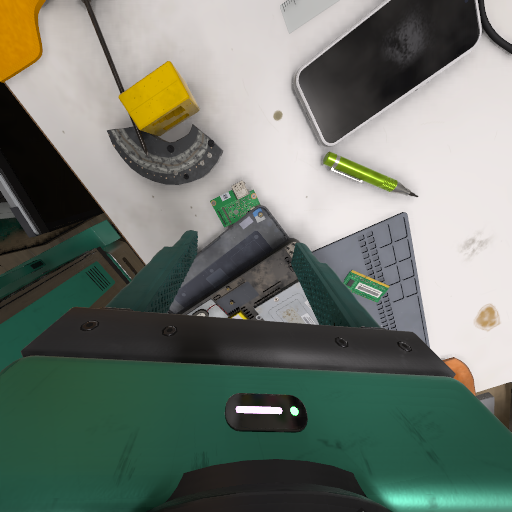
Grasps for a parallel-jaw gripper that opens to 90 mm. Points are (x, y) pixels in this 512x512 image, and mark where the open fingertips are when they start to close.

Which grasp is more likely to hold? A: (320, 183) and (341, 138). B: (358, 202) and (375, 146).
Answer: B

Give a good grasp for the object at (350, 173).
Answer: [[361, 195], [380, 161]]

